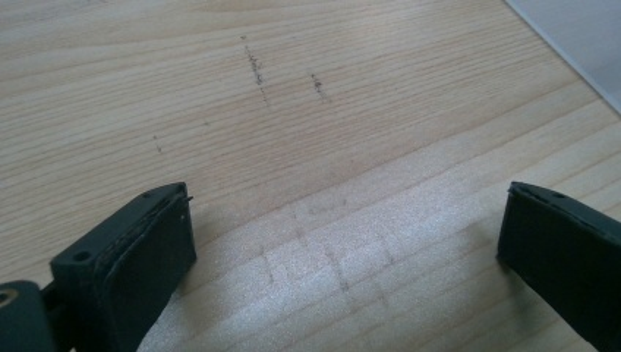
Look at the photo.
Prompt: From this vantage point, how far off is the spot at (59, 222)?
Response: It's about 10.2 cm away.

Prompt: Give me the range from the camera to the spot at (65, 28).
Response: The spot at (65, 28) sits about 14.2 cm away.

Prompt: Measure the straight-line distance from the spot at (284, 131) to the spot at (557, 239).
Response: I get 8.5 cm.

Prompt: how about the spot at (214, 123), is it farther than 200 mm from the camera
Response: No

